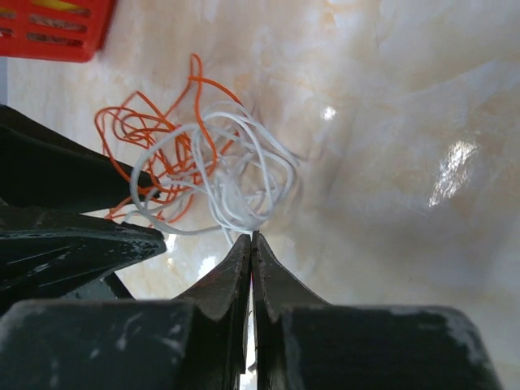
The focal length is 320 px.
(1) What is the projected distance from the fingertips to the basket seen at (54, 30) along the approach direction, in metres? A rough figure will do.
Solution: ~0.18 m
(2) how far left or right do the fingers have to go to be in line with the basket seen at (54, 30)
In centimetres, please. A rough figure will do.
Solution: Left: 16 cm
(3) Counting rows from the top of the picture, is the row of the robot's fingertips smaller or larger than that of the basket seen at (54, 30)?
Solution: Larger
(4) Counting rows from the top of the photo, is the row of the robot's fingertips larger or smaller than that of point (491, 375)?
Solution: Smaller
